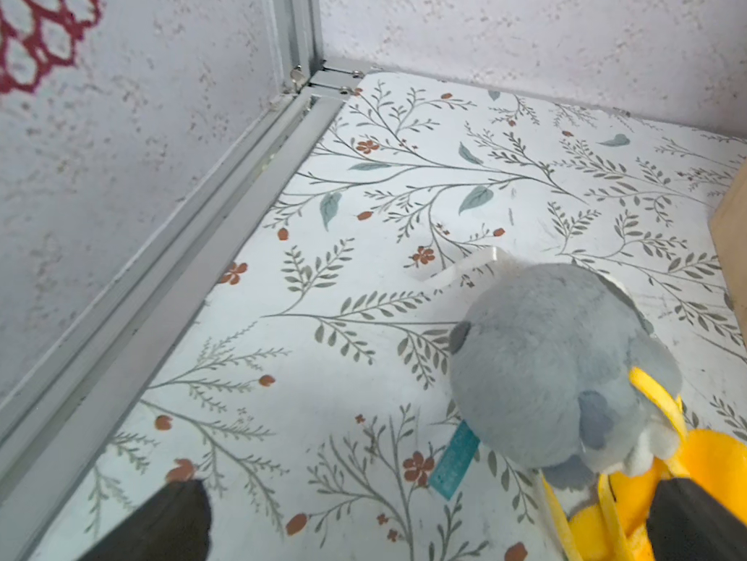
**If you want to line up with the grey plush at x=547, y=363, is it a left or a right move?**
Right.

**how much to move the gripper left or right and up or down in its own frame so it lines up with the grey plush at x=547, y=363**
3.8 cm right and 3.2 cm down.

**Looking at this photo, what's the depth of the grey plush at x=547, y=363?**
~17.7 cm.

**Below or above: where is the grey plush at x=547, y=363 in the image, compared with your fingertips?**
Above.

